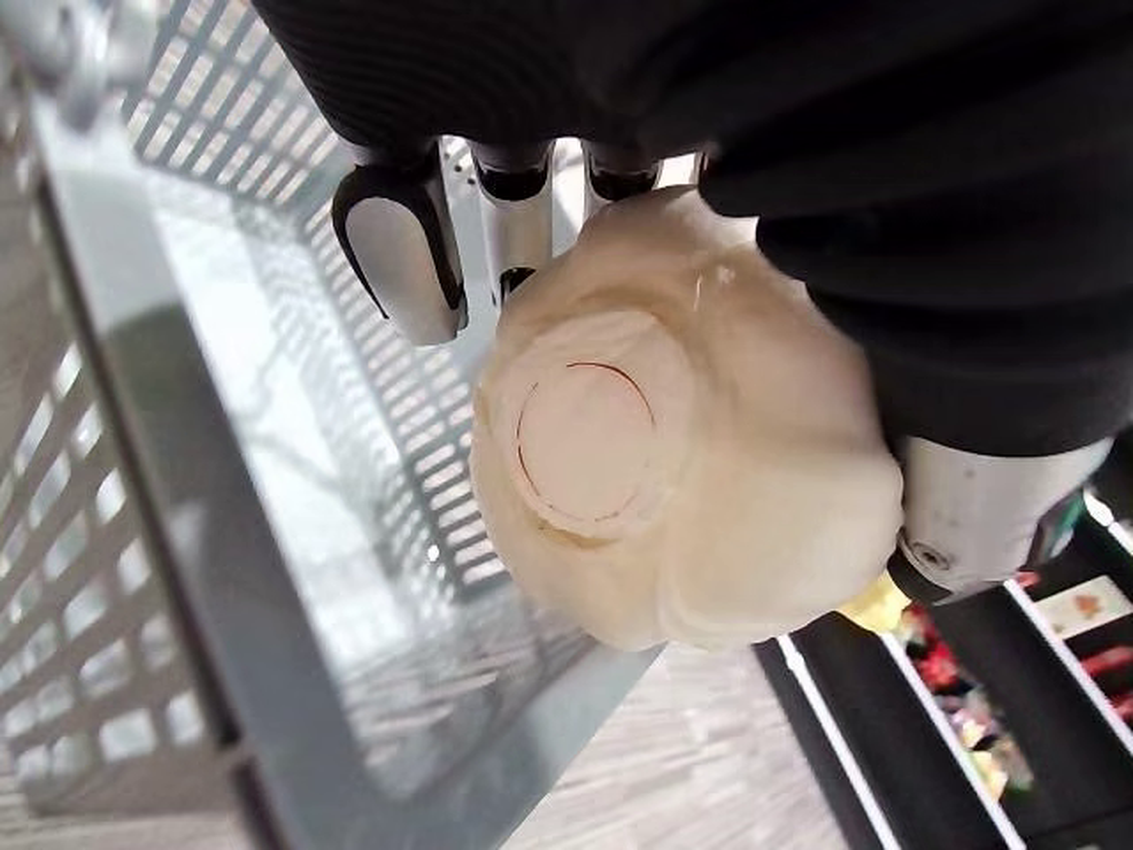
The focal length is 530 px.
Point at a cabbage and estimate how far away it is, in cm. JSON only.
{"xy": [657, 461], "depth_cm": 8.5}
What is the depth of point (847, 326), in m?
0.067
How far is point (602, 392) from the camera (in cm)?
8.8
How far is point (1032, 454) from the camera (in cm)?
6.6
